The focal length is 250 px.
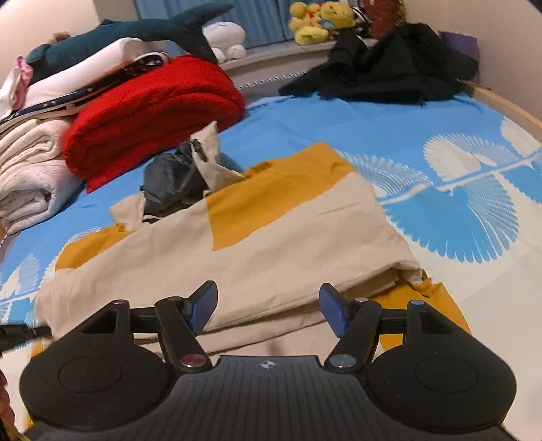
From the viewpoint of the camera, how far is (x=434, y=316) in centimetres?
7.3

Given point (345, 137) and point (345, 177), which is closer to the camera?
point (345, 177)

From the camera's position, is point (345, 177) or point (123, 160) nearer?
point (345, 177)

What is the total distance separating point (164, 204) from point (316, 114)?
478 mm

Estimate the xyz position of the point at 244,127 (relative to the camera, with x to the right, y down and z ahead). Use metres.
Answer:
(-0.073, -0.289, 0.681)

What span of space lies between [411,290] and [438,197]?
0.612ft

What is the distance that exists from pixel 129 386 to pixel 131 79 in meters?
0.861

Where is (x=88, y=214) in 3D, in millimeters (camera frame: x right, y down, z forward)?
(-509, -40, 579)

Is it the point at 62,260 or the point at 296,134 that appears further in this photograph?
the point at 296,134

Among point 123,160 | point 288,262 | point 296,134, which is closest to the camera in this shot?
point 288,262

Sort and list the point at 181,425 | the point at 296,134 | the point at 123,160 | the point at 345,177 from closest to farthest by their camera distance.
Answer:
the point at 181,425, the point at 345,177, the point at 296,134, the point at 123,160

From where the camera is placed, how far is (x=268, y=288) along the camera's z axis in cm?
26.1

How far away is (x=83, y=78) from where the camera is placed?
54.3cm

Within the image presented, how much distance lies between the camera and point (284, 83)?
97.5 cm

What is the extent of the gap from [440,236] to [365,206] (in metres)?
0.124

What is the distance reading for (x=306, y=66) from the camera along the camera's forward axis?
1020mm

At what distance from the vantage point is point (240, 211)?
14.19 inches

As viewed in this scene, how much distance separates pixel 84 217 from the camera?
573 mm

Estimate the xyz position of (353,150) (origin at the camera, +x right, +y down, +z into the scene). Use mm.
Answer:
(168, -160, 479)

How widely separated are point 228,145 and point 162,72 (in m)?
0.326

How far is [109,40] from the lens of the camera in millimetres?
560

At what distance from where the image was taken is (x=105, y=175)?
0.684 meters

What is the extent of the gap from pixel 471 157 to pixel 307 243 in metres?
0.421
